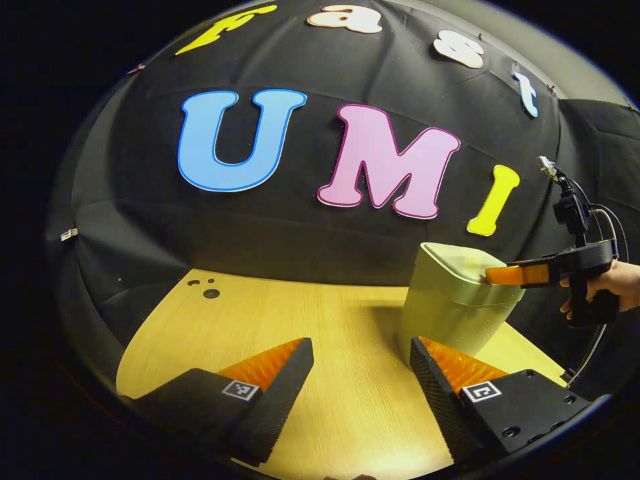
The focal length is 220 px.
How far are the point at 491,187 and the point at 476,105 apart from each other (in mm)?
297

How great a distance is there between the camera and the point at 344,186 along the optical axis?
0.50m

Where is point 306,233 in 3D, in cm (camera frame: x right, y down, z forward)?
(-3.8, -2.2, 58.2)

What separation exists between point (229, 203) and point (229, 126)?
0.738 ft

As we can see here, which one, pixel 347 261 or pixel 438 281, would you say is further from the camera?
pixel 347 261

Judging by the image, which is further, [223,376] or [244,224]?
[244,224]

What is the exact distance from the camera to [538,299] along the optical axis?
1.757 feet

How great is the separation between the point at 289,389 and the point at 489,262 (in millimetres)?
422

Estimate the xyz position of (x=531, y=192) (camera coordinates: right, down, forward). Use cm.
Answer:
(75.1, -21.5, 46.7)

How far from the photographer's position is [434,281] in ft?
1.07

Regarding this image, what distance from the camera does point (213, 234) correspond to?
581mm

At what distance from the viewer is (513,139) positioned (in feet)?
1.25

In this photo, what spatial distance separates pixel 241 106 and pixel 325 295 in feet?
2.08

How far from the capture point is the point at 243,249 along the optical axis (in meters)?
0.62

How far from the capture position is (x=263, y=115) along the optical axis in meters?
0.38

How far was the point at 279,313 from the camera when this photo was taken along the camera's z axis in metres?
0.54

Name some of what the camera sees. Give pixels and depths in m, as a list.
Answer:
- garbage bin [449, 307]: 0.280 m
- wooden counter [305, 320]: 0.525 m

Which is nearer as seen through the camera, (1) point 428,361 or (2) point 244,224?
(1) point 428,361
